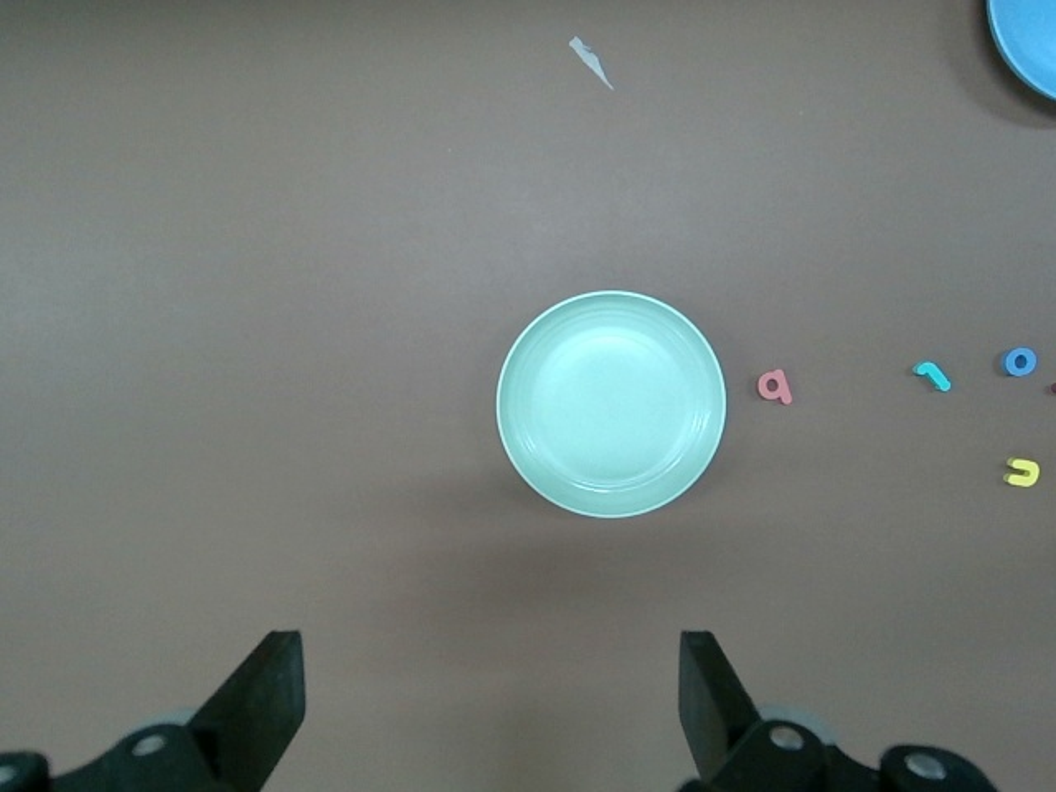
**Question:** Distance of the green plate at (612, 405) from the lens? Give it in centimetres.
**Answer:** 56.7

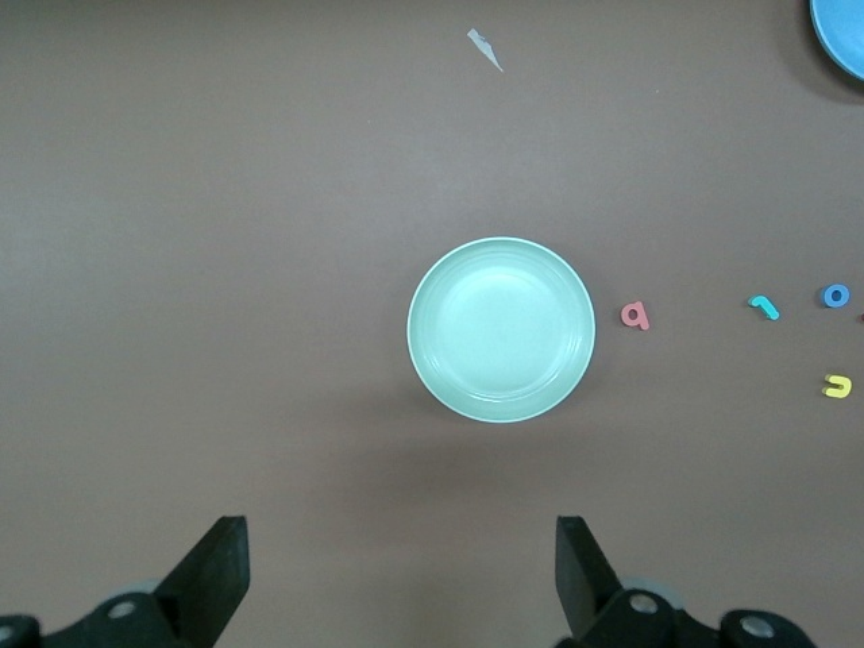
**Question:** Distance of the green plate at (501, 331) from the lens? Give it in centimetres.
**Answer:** 56.7

